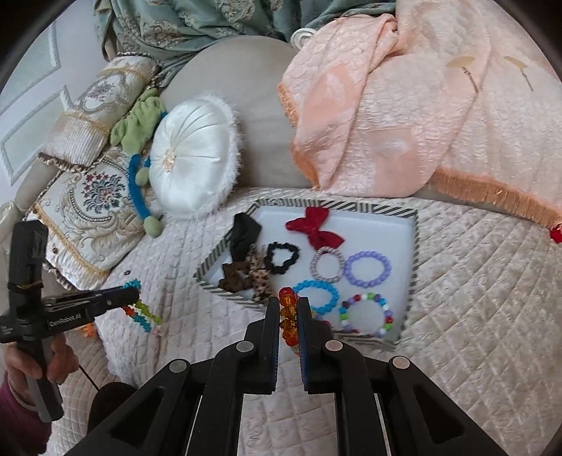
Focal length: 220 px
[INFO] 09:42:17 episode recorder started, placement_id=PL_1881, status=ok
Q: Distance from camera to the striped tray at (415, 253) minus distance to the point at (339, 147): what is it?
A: -13.4 cm
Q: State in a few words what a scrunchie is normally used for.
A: Tying back hair
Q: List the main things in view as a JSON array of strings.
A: ["tray", "scrunchies", "red bow", "bracelets", "round white cushion", "patterned cushions", "grey cushion", "peach fringed blanket", "green draped fabric", "quilted cover", "robot grippers", "hand"]
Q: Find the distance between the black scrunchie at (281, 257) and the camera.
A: 36.9 cm
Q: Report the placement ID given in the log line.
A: The placement ID is PL_1881.
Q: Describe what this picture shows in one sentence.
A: A robot gripper hovers over a quilted surface where a tray of hair accessories and beaded bracelets sits in front of cushions and draped fabrics, with another gripper at the left.
